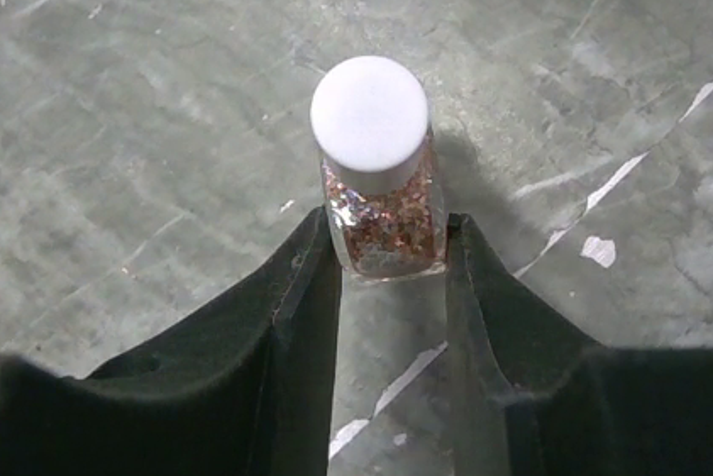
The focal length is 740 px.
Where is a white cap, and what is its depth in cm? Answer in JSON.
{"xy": [370, 100], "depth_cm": 9.6}
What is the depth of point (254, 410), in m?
0.072
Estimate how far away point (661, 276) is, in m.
0.157
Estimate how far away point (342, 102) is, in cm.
9.6
